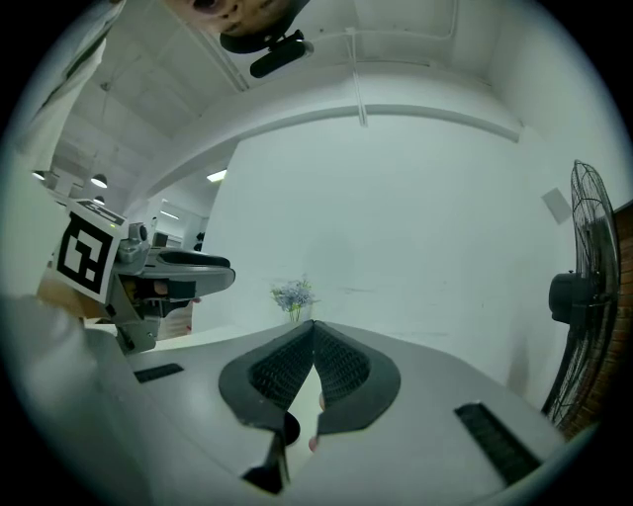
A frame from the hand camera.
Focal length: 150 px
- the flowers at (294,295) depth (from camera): 41.4 centimetres
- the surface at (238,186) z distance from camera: 87.9 centimetres
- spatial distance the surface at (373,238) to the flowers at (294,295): 37.4 centimetres
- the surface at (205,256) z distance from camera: 17.1 centimetres
